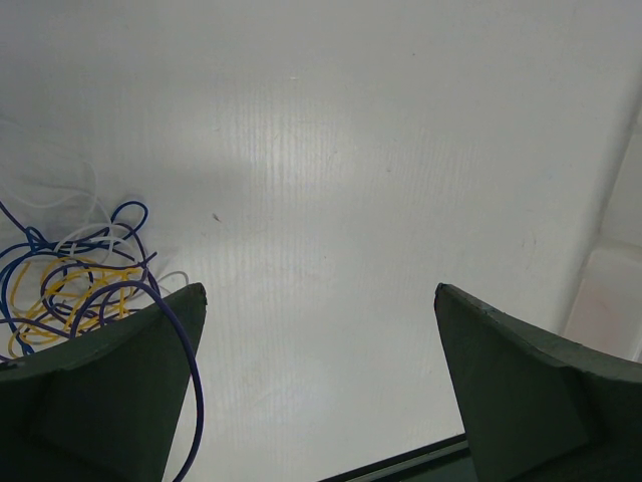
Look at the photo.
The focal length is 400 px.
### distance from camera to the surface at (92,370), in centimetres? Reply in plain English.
The surface at (92,370) sits 7.7 centimetres from the camera.

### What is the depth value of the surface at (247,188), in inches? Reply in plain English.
The z-distance from the camera to the surface at (247,188) is 10.3 inches.

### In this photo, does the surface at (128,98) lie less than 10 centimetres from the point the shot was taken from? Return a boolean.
False

